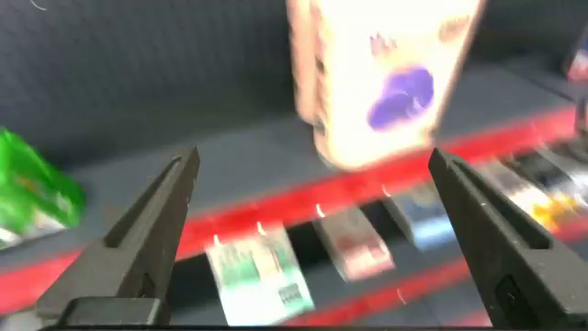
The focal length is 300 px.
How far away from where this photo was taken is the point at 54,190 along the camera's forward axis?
0.302 m

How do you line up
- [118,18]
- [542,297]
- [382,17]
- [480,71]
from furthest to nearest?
1. [480,71]
2. [118,18]
3. [382,17]
4. [542,297]

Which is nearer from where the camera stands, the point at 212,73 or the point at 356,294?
the point at 212,73

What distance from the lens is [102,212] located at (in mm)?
329

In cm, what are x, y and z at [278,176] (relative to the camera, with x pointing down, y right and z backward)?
(0.8, -1.8, -35.8)

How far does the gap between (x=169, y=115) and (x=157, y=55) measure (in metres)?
0.095

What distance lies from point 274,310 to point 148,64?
1.608 feet

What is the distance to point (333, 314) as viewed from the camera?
24.47 inches

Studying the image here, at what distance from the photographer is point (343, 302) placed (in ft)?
2.062

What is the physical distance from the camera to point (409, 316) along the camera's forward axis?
66.9cm

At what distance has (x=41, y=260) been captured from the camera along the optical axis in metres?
0.288

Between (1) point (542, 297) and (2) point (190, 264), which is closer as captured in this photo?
(1) point (542, 297)

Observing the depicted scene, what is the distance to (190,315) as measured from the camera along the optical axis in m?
0.604

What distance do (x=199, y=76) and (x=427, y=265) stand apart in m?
0.638

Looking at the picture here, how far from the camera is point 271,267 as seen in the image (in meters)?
0.607

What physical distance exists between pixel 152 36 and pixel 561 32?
0.739 m

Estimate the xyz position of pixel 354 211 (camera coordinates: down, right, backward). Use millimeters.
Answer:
(105, 147, -744)

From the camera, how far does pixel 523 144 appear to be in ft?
1.381

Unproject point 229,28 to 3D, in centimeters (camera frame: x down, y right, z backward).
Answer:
(-22.0, -10.2, -47.0)

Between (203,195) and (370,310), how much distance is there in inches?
19.21

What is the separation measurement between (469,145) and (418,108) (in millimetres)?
117

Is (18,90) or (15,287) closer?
(15,287)

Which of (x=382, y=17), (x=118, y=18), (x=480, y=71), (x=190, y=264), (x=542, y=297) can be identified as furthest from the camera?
(x=190, y=264)
